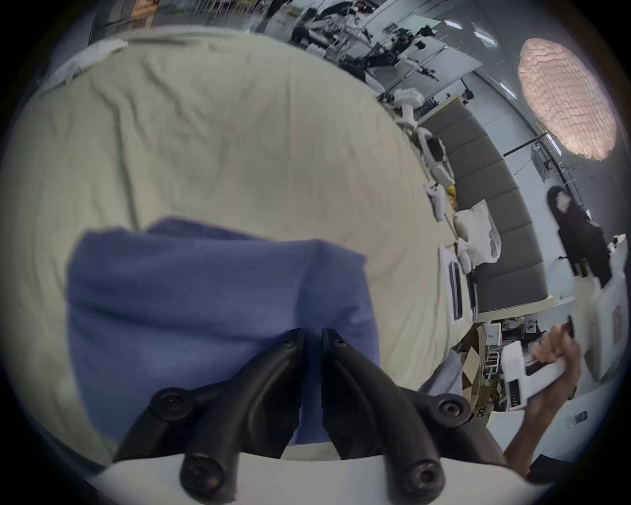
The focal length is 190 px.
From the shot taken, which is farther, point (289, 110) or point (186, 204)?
point (289, 110)

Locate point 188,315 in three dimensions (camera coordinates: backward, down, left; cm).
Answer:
(-10.1, 4.1, 8.5)

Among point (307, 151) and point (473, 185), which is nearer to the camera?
point (307, 151)

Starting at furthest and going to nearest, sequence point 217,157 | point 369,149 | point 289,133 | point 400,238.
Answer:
point 369,149, point 400,238, point 289,133, point 217,157

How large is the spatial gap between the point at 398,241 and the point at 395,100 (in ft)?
2.495

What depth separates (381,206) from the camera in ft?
0.971

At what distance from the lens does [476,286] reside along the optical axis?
24.14 inches

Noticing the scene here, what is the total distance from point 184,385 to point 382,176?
0.412 m

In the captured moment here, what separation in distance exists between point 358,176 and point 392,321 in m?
0.230

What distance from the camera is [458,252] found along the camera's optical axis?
510mm

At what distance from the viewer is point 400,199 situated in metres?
0.351

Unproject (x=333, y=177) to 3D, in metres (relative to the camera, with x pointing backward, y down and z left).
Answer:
(-0.249, -0.107, -0.025)

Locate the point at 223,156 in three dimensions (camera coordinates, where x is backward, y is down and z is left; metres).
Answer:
(-0.164, -0.101, 0.097)

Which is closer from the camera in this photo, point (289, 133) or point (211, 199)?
point (211, 199)

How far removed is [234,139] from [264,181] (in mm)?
68

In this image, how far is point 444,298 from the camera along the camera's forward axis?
36.3 centimetres

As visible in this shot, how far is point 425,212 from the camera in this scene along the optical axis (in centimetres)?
42.1

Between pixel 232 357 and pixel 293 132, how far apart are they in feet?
0.915

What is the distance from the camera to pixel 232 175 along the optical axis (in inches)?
6.48

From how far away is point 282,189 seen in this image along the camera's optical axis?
19.3cm

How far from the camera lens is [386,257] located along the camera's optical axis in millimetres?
263

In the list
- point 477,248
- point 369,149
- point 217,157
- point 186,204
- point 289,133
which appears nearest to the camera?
point 186,204

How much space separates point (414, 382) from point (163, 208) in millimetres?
399
